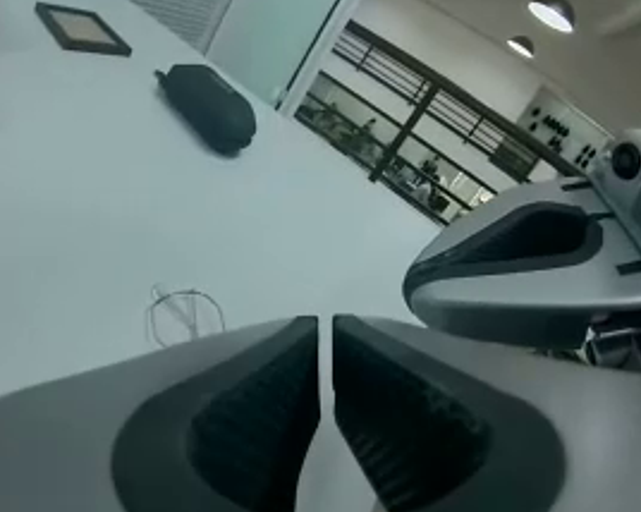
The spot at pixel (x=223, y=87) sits 40.5 centimetres from the camera.
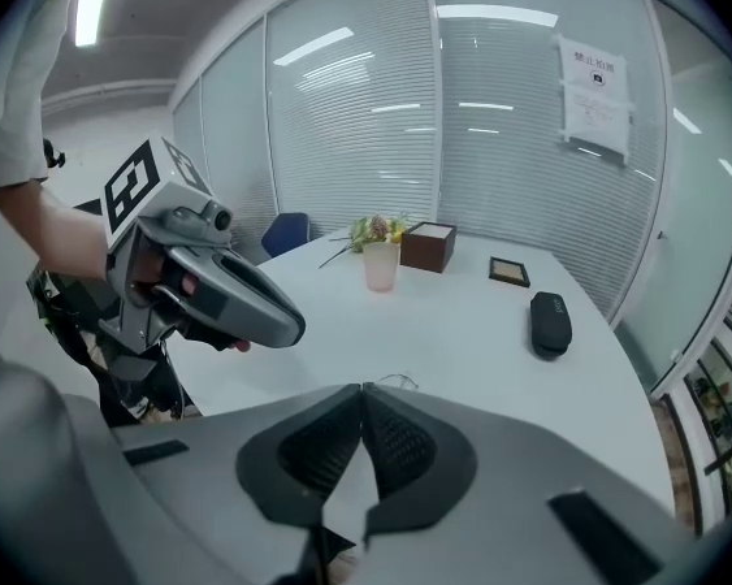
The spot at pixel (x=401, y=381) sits 25.2 centimetres from the camera.
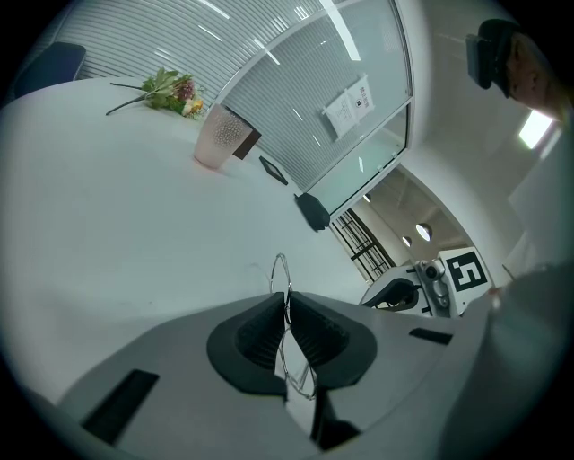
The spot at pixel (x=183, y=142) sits 20.5 centimetres from the camera.
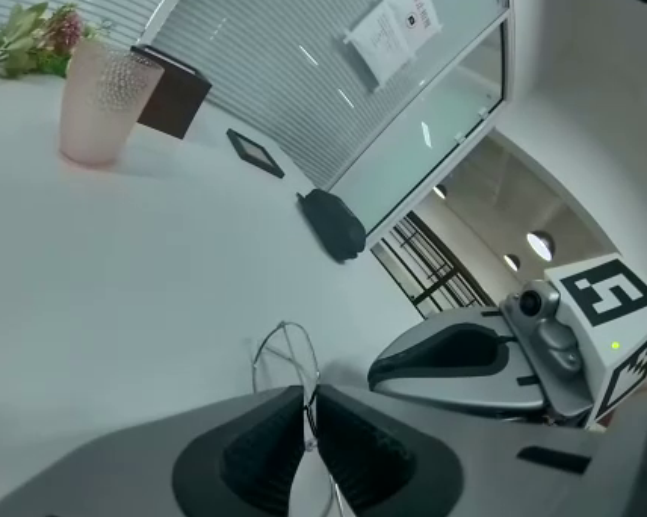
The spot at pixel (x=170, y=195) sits 19.7 centimetres from the camera.
